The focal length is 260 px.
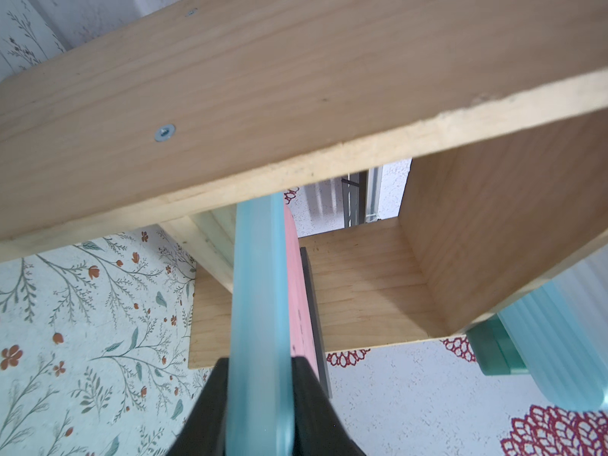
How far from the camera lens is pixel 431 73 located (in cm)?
8.3

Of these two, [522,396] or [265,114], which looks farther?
[522,396]

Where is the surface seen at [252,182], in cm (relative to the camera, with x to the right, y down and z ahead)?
(-1.8, -1.4, 8.2)

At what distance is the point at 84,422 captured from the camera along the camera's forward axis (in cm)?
22.5

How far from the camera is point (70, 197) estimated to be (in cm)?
9.0

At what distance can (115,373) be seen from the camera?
26.8 centimetres

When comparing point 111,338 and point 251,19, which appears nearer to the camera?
point 251,19

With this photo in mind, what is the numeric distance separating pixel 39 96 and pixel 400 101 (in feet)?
0.775

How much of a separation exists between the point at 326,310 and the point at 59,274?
14.01 inches

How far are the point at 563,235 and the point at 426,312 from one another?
247 mm

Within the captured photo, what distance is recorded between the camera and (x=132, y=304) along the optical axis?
0.310 metres

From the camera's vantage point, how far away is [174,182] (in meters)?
0.082

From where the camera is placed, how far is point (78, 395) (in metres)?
0.223

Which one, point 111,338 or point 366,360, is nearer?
point 111,338

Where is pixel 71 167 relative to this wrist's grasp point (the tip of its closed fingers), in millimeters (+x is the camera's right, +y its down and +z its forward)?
(-91, -75, 6)

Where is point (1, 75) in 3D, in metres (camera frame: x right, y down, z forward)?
(-0.284, -0.136, 0.200)

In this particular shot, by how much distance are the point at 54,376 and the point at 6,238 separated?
20.2 cm

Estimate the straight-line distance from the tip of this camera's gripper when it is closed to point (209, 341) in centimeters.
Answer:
38.8

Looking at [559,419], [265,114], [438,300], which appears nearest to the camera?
[265,114]

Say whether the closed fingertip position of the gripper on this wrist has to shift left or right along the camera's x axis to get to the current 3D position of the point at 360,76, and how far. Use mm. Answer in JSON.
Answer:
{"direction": "right", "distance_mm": 32}

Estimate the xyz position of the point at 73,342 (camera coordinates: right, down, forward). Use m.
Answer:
(-0.230, 0.108, 0.225)

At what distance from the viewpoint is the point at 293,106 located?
0.089 m

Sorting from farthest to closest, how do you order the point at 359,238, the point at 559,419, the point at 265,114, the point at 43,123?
the point at 559,419
the point at 359,238
the point at 43,123
the point at 265,114

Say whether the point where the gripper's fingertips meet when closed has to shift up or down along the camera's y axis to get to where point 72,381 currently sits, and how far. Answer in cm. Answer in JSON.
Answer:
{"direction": "down", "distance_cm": 9.0}

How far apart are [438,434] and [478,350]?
0.526 meters

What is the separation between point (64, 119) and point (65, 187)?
0.065 metres

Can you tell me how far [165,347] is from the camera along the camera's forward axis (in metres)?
0.359
